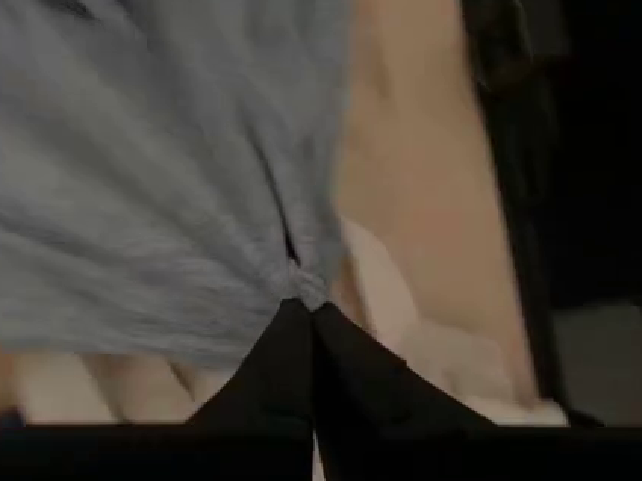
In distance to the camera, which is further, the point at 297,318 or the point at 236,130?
the point at 236,130

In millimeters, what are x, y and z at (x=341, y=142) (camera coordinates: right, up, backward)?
(12, 60, -307)

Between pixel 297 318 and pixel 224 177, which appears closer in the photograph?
pixel 297 318

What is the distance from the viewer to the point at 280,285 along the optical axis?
0.914 ft

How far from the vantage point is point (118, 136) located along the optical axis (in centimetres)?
27.5

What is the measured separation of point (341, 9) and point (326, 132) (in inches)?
3.15

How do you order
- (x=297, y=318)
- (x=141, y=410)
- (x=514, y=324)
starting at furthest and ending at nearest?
(x=514, y=324) → (x=141, y=410) → (x=297, y=318)

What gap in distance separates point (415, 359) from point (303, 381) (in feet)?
0.732

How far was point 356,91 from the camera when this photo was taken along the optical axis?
31.1 centimetres

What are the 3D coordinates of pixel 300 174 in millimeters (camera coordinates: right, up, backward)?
(-13, 40, -296)

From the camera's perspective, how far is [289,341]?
8.4 centimetres

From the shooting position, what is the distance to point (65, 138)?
0.889 ft

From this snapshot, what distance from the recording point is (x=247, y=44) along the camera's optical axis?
0.296 m

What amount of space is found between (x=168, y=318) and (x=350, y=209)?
0.415ft

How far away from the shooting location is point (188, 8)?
0.943 ft

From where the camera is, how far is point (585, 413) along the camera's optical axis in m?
0.324

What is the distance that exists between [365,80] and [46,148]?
19.7 centimetres

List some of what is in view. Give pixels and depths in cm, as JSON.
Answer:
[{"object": "fabric", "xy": [87, 164], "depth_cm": 27.2}]
